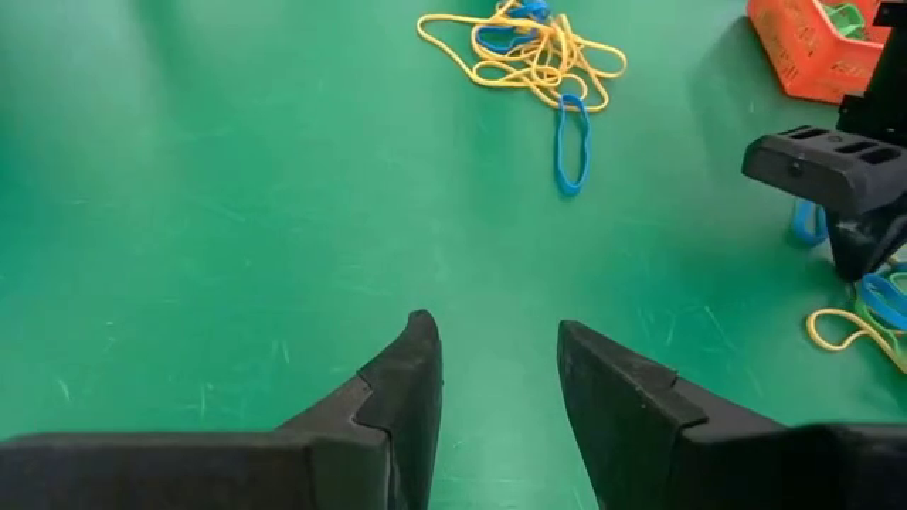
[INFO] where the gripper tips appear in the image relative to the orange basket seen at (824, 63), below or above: below
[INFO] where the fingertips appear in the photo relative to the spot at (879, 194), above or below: below
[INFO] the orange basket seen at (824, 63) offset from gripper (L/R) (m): 0.257 to the right
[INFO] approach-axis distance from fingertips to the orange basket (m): 0.268
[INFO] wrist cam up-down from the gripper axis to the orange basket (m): 0.072 up
